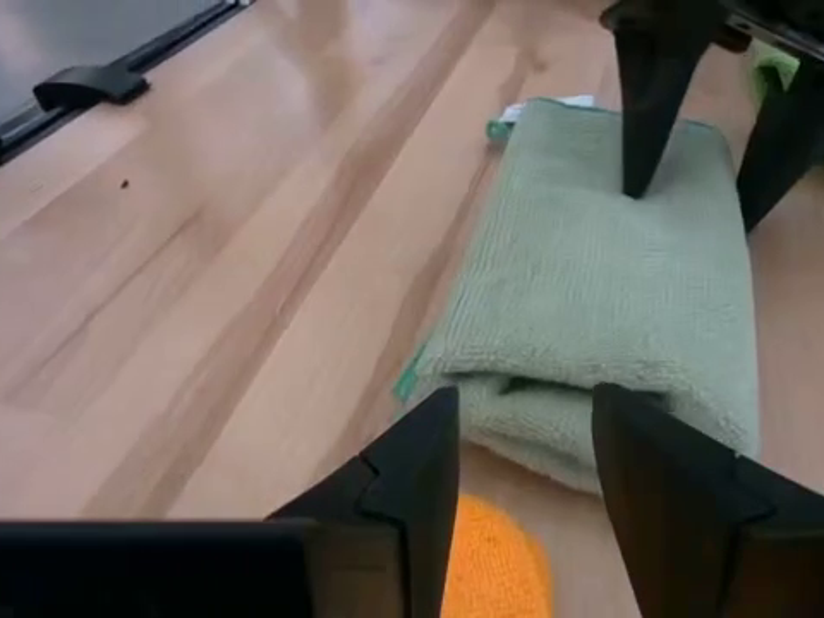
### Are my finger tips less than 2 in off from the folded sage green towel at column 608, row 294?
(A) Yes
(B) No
(B) No

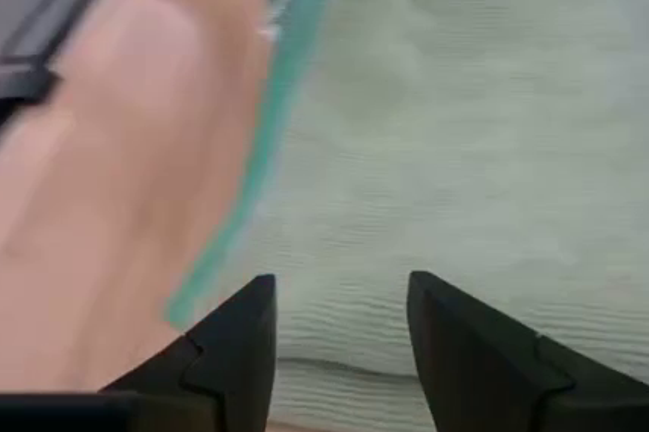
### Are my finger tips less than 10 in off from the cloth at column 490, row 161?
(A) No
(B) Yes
(B) Yes

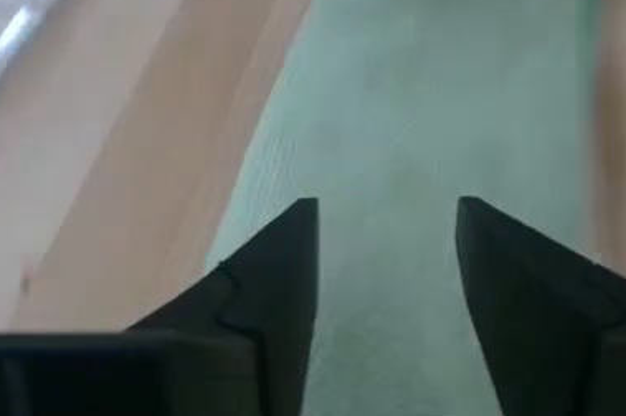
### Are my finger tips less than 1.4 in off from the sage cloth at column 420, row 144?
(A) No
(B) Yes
(A) No

